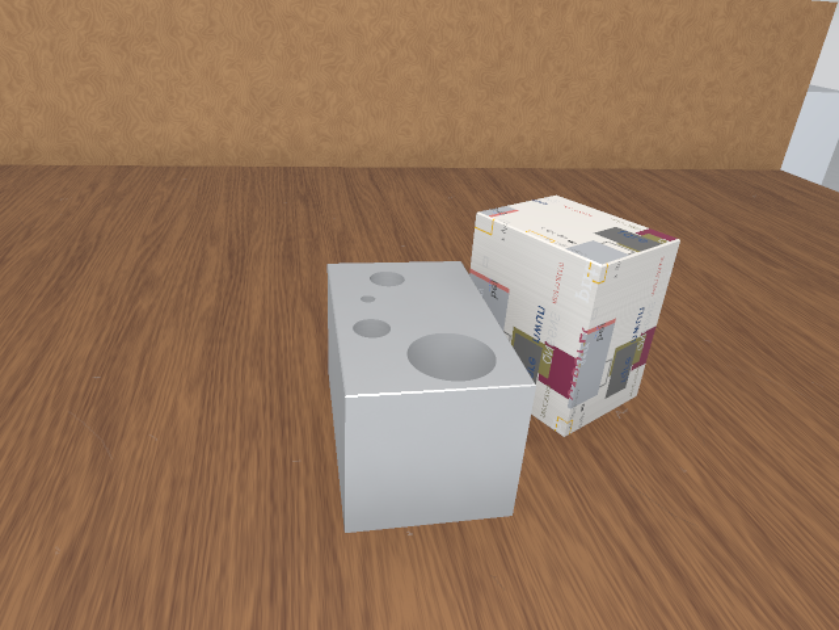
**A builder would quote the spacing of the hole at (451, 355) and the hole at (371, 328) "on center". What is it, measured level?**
4 cm

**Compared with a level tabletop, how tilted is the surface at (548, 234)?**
1°

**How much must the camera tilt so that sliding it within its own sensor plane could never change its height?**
62°

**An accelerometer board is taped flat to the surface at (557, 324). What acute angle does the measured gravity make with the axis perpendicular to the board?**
90°

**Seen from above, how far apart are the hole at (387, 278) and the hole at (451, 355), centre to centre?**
7 cm

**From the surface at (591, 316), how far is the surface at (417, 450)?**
10 cm

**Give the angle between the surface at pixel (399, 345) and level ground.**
0°

